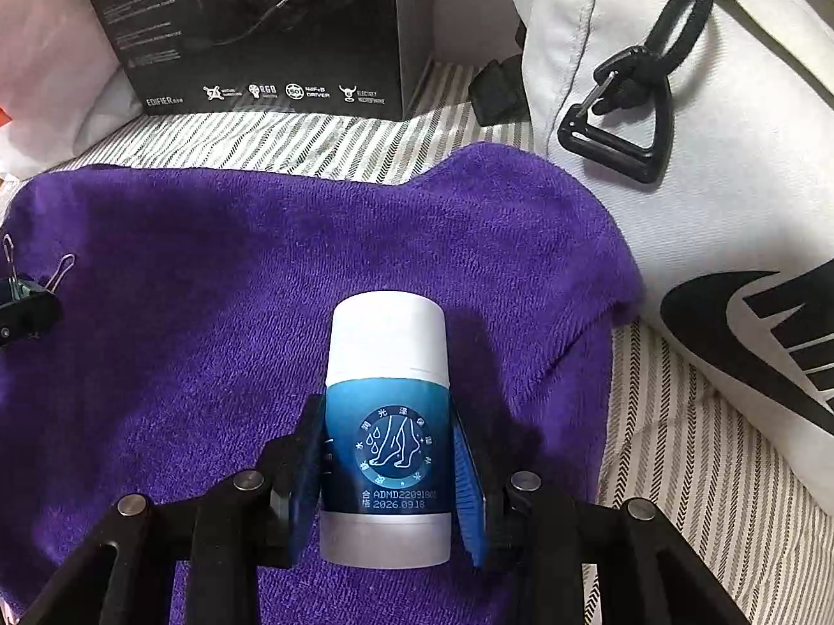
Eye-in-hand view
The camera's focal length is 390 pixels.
Give the depth of the white cap @ 385,334 relative to the camera. Use cm. No need to be exact.
10

8 centimetres: is the white cap @ 385,334 wider than that? Yes or no?
No

What's the 3D distance the purple cloth @ 186,351 to the white cap @ 385,334 in cm? No need to be exact.
9

